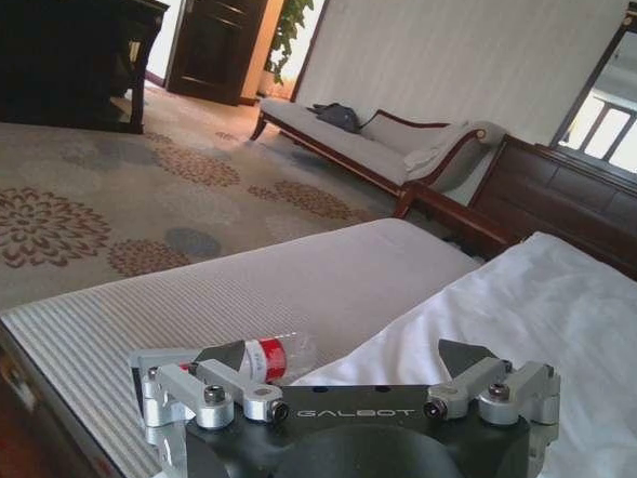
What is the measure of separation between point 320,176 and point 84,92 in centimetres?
175.8

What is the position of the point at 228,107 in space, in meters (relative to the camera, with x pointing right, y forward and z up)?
(-0.975, 4.675, 1.427)

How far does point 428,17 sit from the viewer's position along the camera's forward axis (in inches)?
140.75

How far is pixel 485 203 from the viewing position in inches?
120.68

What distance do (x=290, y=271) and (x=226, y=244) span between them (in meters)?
1.022

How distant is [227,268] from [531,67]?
3.212m

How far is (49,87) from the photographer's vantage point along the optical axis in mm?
2484

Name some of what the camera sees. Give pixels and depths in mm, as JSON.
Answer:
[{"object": "red label", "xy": [262, 357], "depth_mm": 596}, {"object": "mattress", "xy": [189, 300], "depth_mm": 758}]

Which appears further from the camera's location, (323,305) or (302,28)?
(302,28)

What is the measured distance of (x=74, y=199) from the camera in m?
1.802

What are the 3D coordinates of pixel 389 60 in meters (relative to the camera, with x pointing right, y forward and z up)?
(0.630, 3.794, 1.578)

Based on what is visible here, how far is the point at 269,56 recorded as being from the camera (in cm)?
544.8

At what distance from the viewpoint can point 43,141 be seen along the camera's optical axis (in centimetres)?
220.0

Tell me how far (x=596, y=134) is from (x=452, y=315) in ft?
9.951

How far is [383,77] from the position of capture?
384.2cm

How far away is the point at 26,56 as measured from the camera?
228.7cm

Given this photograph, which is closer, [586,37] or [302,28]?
[586,37]

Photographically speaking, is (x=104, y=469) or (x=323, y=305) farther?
(x=323, y=305)
